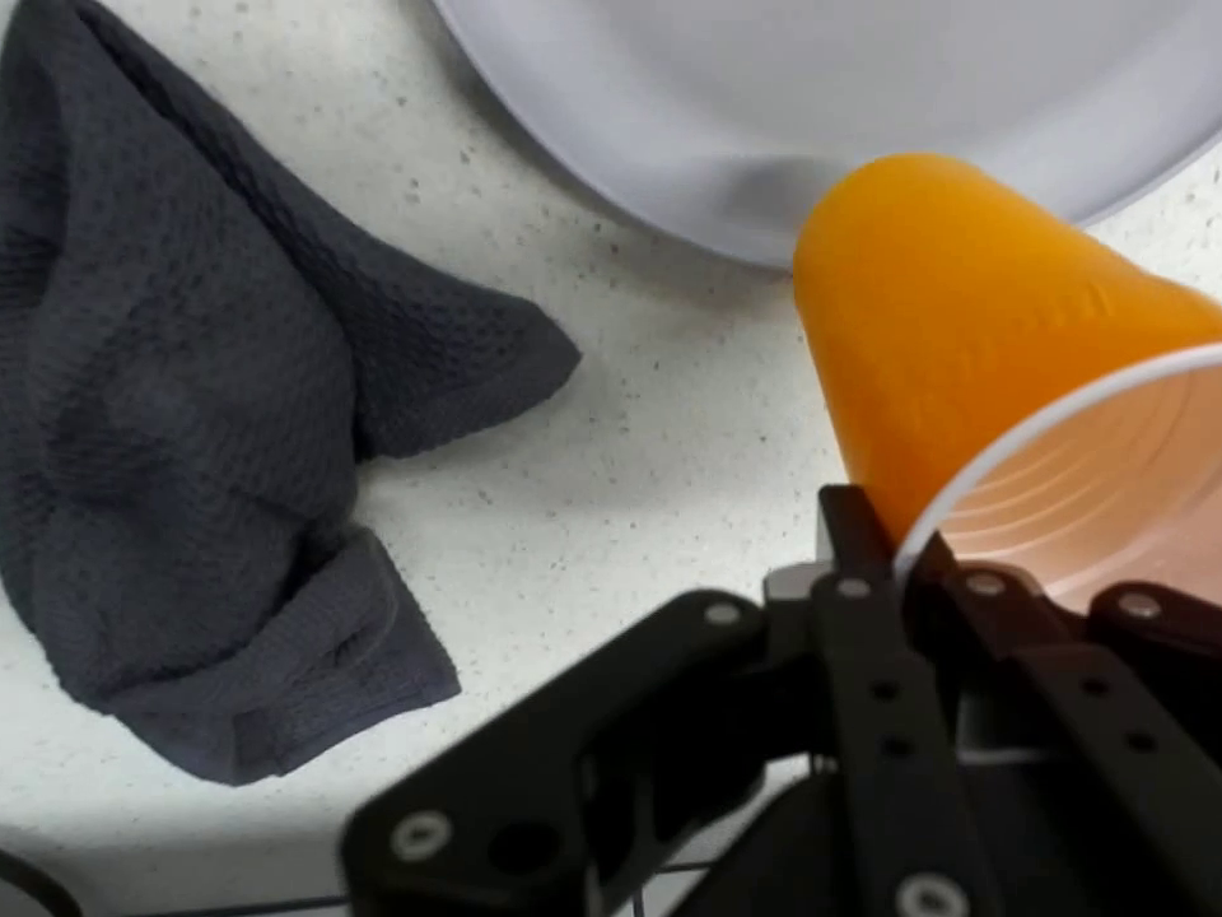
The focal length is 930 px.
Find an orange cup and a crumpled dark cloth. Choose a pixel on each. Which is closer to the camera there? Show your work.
Orange cup: pixel (970, 280), depth ~ 16.0 cm
Crumpled dark cloth: pixel (157, 408), depth ~ 22.4 cm
Compare the depths: 16.0 < 22.4
Answer: orange cup
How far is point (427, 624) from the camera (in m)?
0.358
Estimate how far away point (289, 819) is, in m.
0.415
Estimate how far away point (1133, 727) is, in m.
0.089
